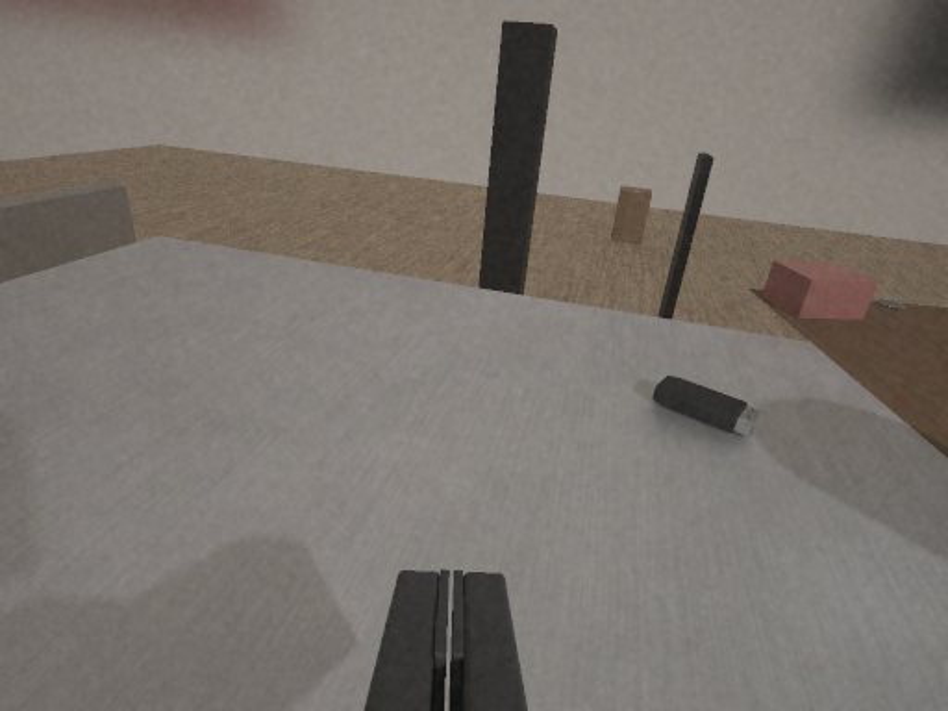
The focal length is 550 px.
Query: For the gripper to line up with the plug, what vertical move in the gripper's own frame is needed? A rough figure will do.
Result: 2 centimetres up
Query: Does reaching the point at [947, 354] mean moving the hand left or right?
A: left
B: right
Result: B
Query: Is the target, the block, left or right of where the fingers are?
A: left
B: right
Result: B
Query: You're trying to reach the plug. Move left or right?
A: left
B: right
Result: B
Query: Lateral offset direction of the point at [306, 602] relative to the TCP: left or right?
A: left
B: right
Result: A
